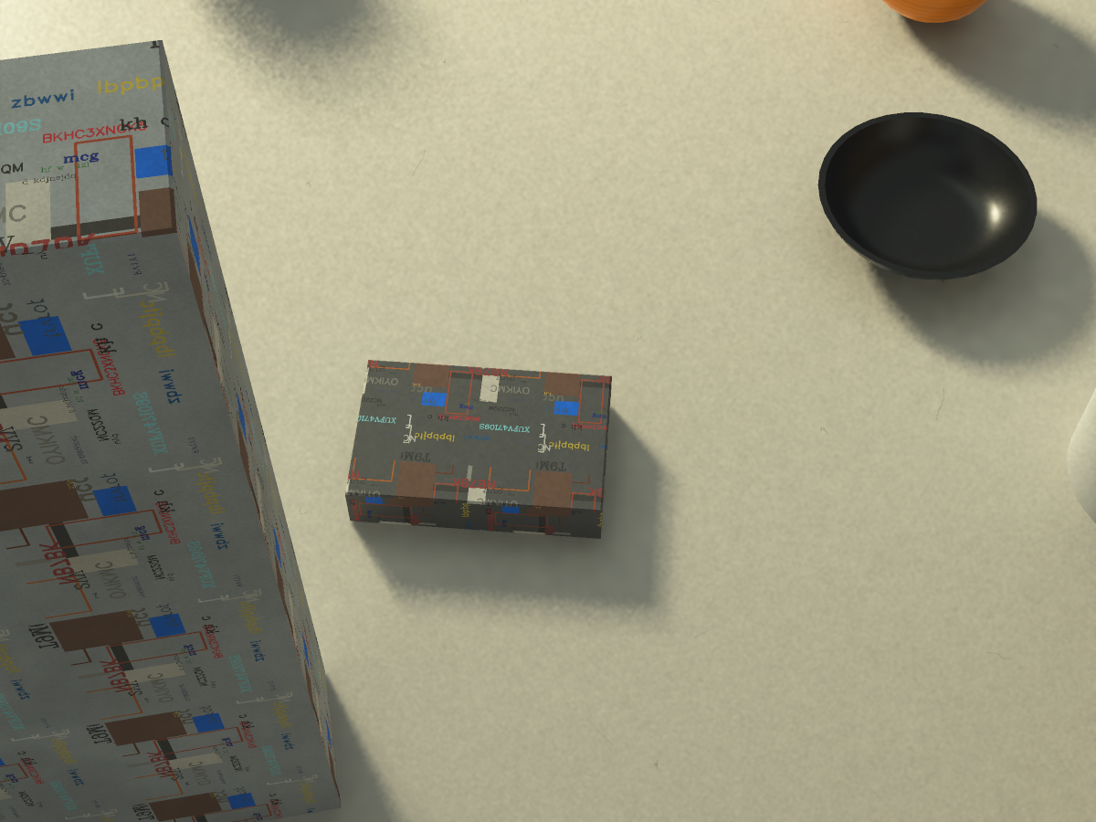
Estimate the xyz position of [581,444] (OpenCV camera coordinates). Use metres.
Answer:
(0.013, 0.013, 0.654)

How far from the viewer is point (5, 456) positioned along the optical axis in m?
0.379

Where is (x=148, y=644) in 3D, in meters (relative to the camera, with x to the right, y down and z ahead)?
(-0.112, 0.065, 0.466)

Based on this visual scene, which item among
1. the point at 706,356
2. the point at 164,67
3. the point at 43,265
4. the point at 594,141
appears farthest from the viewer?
the point at 594,141

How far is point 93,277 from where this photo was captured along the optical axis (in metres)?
0.334

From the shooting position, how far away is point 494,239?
0.740 meters

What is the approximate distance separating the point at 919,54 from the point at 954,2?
1.26 inches

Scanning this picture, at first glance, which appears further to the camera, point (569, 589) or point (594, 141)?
point (594, 141)

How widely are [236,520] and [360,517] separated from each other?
236 mm

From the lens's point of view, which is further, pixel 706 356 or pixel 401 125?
pixel 401 125

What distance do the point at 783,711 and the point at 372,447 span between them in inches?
7.38

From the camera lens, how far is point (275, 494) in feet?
1.631

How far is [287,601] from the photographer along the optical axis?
0.479 metres

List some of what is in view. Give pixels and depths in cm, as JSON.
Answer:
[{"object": "bowl", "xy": [927, 195], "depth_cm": 74.9}]

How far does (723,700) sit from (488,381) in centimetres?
15.9

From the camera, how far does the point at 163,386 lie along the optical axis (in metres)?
0.369

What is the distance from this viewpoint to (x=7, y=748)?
1.656 ft

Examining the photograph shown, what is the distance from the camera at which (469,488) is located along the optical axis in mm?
643
